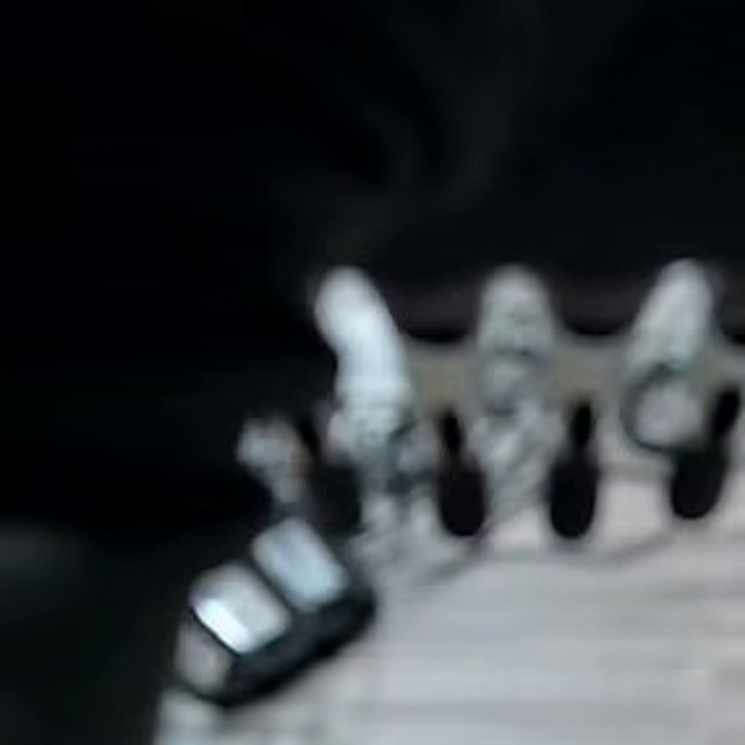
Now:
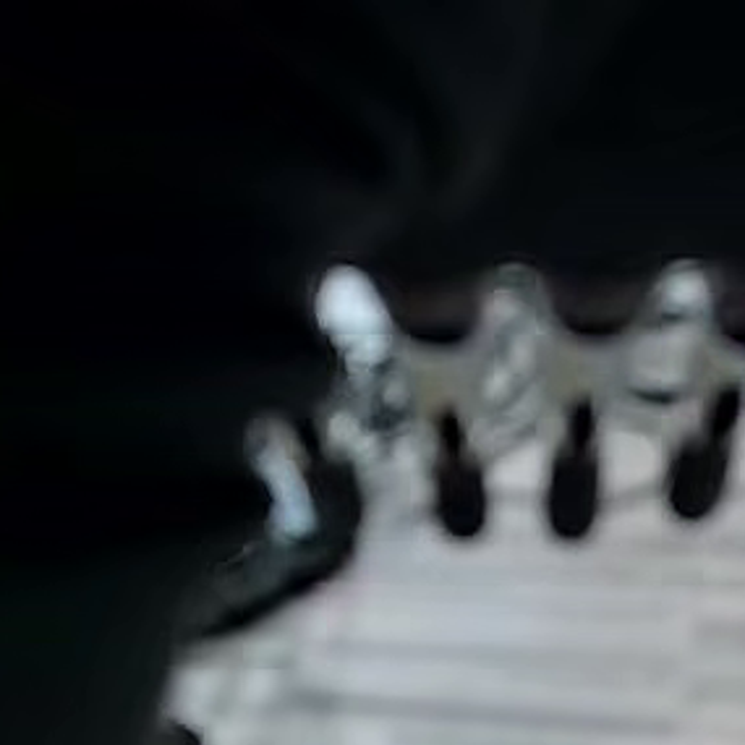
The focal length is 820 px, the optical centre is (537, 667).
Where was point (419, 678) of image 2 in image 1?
[442, 740]
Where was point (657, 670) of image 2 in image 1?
[677, 722]
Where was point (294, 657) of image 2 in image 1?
[321, 724]
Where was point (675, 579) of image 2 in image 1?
[690, 629]
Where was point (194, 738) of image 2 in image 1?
out of view
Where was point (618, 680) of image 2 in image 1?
[639, 734]
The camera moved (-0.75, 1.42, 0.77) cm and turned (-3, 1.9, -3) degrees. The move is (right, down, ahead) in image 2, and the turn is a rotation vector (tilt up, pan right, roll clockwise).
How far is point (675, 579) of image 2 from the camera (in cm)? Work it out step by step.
Match in image 1: (690, 629)
Lens distortion: small
Without the rotation = (690, 629) rotated by (3, -1.9, 3) degrees = (665, 594)
Shift in y = 594 - 579 = 15 px
Pixels from centre = 594 - 667 = -73 px
Depth = (focal length * move down - pixels from centre * move ahead) / shift = (820 * 1.42 - (-73) * 0.77) / 15 = (1164.4 - (-56.21)) / 15 = 1220.61 / 15 = 81.4 cm
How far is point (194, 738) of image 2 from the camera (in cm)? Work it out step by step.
Match in image 1: out of view, so can't triangulate
Depth by eye ~ 45.0 cm
